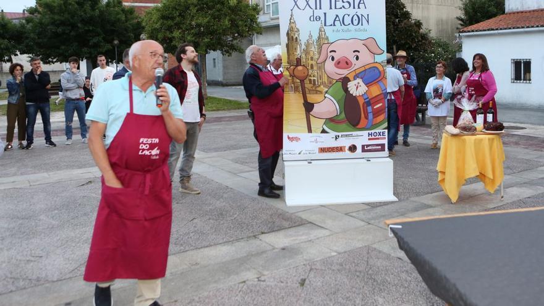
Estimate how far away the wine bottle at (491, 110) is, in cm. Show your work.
Endpoints: (489, 101), (489, 122)
Physical size ≈ 28.8 cm
Size in pixels = 122 − 101 = 21 px
Focal length ≈ 530 px
Distance from the camera = focal length × physical size ÷ size in pixels = 530 × 28.8 ÷ 21 = 726.9 cm
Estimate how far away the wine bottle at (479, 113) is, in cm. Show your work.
Endpoints: (480, 104), (479, 124)
Physical size ≈ 26.9 cm
Size in pixels = √((480 − 479)² + (124 − 104)²) = 20 px
Distance from the camera = focal length × physical size ÷ size in pixels = 530 × 26.9 ÷ 20 = 712.9 cm
